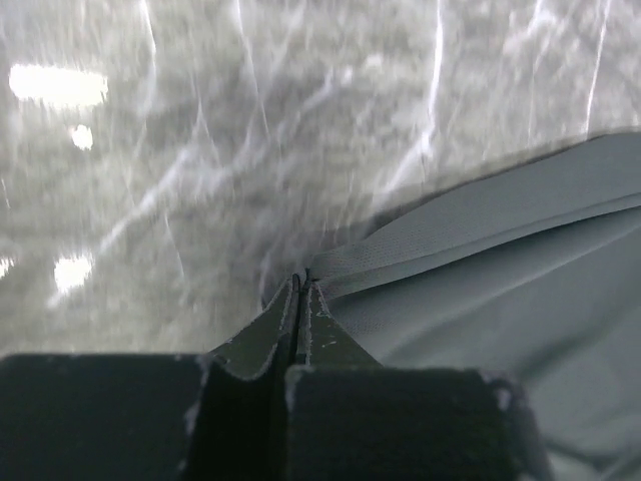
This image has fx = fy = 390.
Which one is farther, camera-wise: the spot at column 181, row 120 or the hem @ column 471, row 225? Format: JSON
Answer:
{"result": "hem @ column 471, row 225"}
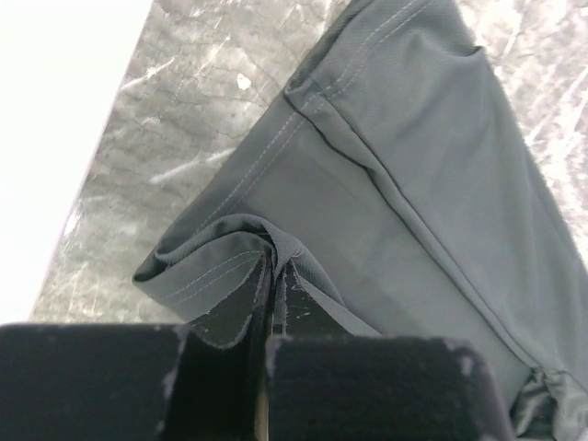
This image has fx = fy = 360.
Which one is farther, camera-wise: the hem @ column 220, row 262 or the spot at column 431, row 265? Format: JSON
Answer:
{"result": "spot at column 431, row 265"}
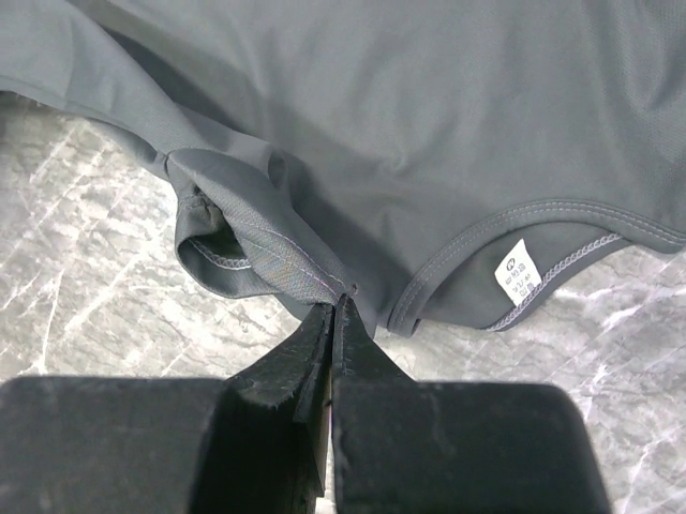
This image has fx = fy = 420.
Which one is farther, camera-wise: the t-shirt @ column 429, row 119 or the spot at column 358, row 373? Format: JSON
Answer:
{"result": "t-shirt @ column 429, row 119"}
